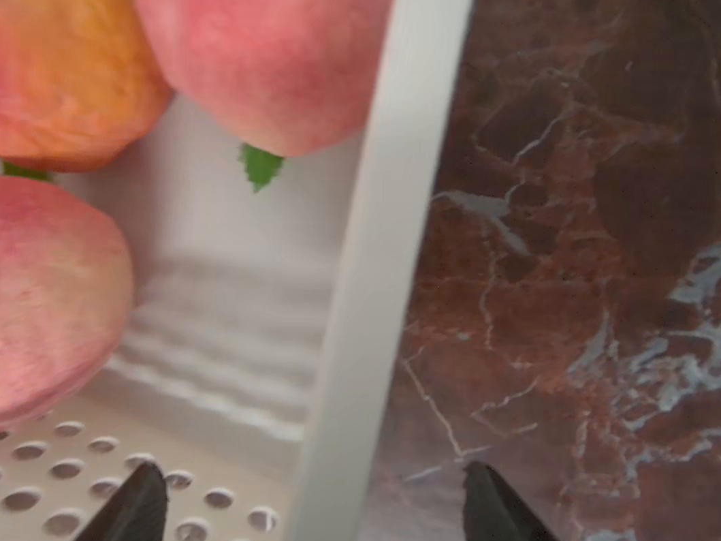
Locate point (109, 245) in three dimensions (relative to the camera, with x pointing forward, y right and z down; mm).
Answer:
(134, -78, -7)

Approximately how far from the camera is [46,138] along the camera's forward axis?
11.2cm

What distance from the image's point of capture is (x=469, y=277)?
5.81 inches

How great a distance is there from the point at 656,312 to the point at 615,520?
0.056m

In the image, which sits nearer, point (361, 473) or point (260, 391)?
point (361, 473)

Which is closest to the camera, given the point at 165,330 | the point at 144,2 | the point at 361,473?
the point at 361,473

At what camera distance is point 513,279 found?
0.145 metres

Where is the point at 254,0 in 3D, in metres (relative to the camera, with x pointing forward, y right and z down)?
(0.084, -0.021, -0.050)

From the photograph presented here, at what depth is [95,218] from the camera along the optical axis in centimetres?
13.3

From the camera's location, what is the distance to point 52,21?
0.105m

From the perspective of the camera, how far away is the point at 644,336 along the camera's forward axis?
0.461ft

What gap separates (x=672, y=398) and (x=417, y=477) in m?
0.074

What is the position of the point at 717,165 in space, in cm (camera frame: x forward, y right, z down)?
(13.4, 9.6, -2.7)

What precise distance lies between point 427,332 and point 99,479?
107 mm

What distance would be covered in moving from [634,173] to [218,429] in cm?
15.0

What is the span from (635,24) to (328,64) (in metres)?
0.099

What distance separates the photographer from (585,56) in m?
0.138

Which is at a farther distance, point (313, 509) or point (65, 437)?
point (65, 437)

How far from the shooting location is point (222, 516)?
0.137 m

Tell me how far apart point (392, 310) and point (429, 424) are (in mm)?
91

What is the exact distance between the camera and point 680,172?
0.136m

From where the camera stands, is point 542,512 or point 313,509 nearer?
point 313,509

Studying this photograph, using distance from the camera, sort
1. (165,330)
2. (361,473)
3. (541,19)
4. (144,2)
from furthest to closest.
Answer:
1. (165,330)
2. (541,19)
3. (144,2)
4. (361,473)
